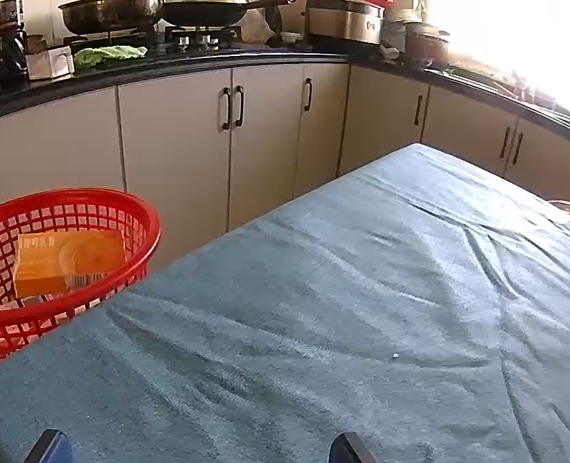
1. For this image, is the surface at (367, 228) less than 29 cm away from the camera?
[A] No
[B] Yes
A
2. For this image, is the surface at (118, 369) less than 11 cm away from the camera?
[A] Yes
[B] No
B
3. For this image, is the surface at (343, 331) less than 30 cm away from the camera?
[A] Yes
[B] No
A
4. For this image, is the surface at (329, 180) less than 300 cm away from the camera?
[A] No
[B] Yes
B
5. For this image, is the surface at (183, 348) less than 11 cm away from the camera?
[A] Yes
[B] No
B
